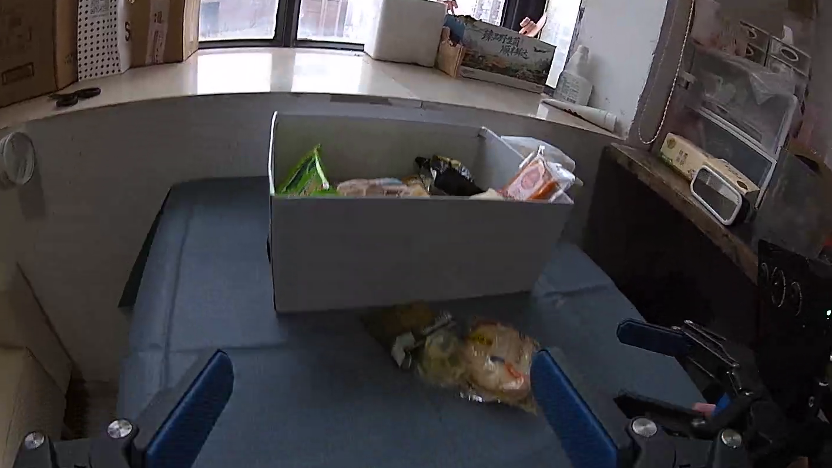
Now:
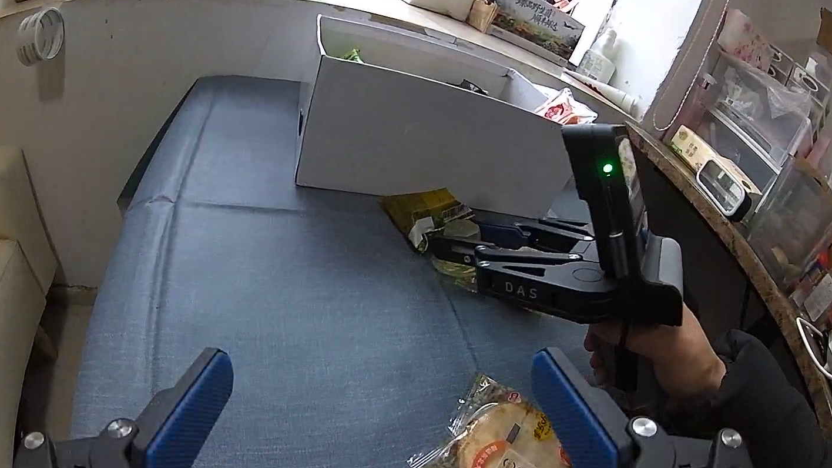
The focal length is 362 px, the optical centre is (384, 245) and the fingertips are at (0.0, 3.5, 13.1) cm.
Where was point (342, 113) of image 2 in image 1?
[303, 247]
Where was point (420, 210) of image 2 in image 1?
[398, 330]
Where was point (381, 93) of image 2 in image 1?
[337, 220]
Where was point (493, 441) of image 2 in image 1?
out of view
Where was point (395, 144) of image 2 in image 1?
[363, 263]
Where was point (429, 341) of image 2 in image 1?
[418, 460]
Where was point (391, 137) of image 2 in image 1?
[358, 258]
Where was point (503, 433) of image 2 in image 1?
out of view
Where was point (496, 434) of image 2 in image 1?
out of view
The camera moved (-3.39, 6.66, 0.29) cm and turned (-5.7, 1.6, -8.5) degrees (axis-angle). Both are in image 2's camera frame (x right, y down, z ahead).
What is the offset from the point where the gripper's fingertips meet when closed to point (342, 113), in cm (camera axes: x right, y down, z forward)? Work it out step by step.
Same point in image 1: (303, 247)
Lens distortion: too large to triangulate
Depth by eye: about 26.9 cm
Right of the camera: about -3.3 cm
Down from the camera: about -10.3 cm
From the fingertips = (right, down, depth) - fingertips = (-3.3, -10.3, 26.9) - (0.0, 3.5, 13.1) = (-3.3, -13.8, 13.8) cm
Between the fingers? no
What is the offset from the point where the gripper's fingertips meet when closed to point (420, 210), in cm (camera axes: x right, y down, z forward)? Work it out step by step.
Same point in image 1: (398, 330)
Lens distortion: small
Corrected for the turn = (398, 330) rotated by (5.7, -1.6, 8.5) degrees = (378, 293)
Parallax in y = 293 - 210 = 83 px
Pixels from centre = 293 - 245 = 48 px
Depth = (focal length * move down - pixels from centre * move ahead) / parallax = (362 * 6.66 - 48 * 0.29) / 83 = (2410.92 - 13.92) / 83 = 2397 / 83 = 28.9 cm
Right of the camera = (x - centre x) * depth / focal length = (420 - 384) * 28.9 / 362 = 2.9 cm
Down from the camera = (y - centre y) * depth / focal length = (210 - 245) * 28.9 / 362 = -2.8 cm
From the fingertips = (right, down, depth) - fingertips = (2.9, -2.8, 28.9) - (0.0, 3.5, 13.1) = (2.9, -6.3, 15.8) cm
Between the fingers? no
